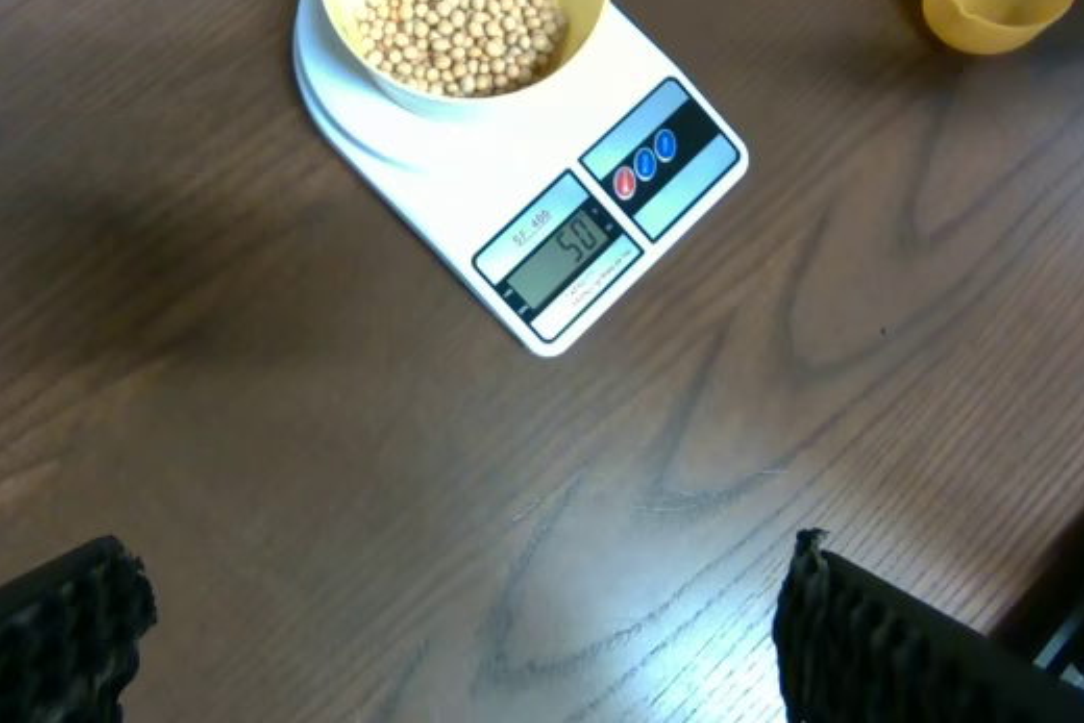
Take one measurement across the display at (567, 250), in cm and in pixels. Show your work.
Real size ≈ 5.1 cm
Edges: (520, 293), (596, 225)
Apparent size = √((596 - 520)² + (293 - 225)²) = 102 px
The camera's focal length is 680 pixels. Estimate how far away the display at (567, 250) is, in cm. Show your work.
Depth = focal length · real size / apparent size = 680 · 5.1 / 102 = 34.0 cm
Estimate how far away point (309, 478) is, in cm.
32.4
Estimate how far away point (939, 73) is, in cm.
37.2
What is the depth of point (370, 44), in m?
0.301
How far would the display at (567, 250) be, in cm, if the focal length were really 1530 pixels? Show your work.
Depth = focal length · real size / apparent size = 1530 · 5.1 / 102 = 76.5 cm
